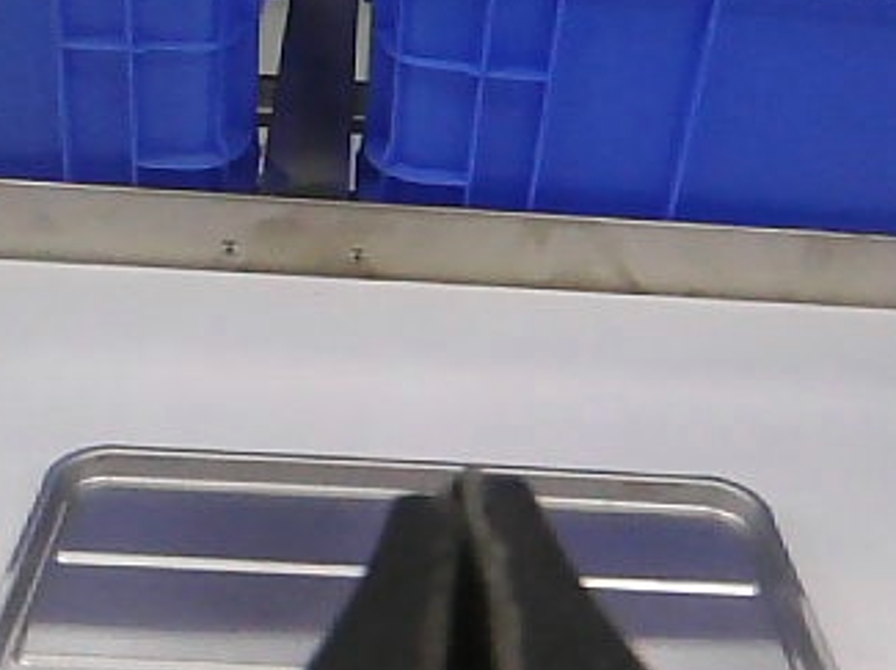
<question>So how far away from us is the tray at pixel (175, 585) in this picture?</question>
<answer>40.5 cm.</answer>
<question>For alignment with the tray at pixel (175, 585), what lateral step should the arm take?</question>
<answer>Left: 8.3 cm.</answer>
